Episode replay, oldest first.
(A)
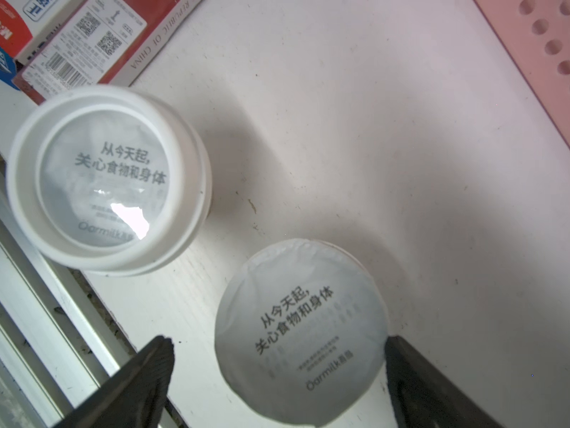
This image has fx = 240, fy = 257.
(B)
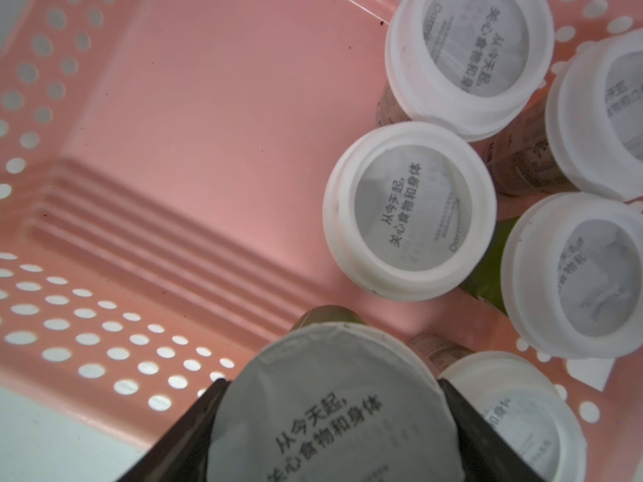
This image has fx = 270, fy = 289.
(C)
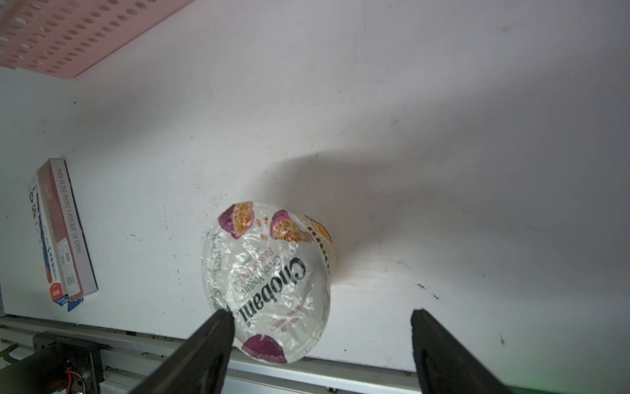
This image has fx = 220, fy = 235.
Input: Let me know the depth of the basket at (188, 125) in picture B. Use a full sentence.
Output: The camera sees the basket at (188, 125) in picture B at a depth of 17.9 cm.
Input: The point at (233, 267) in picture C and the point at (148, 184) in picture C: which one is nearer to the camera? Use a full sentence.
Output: Comparing how far the point at (233, 267) in picture C and the point at (148, 184) in picture C are from the camera, the nearer is the point at (233, 267) in picture C.
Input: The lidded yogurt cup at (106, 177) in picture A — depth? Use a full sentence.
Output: Looking through the camera, the lidded yogurt cup at (106, 177) in picture A is about 9.5 cm away.
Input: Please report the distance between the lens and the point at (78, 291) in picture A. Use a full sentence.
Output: The camera's distance to the point at (78, 291) in picture A comes out to 15.4 cm.
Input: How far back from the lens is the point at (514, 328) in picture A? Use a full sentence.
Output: The photo places the point at (514, 328) in picture A at a depth of 17.9 cm.
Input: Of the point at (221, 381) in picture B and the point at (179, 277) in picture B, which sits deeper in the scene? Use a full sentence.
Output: Seen from the camera, of the point at (221, 381) in picture B and the point at (179, 277) in picture B the further one is the point at (179, 277) in picture B.
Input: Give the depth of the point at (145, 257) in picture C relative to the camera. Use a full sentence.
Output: The camera is separated from the point at (145, 257) in picture C by 26.9 cm.
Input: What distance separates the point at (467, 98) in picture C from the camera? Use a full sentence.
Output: The point at (467, 98) in picture C lies at roughly 13.7 cm from the camera.
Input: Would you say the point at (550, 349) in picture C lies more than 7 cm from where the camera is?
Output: Yes
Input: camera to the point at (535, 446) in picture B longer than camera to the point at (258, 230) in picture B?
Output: No
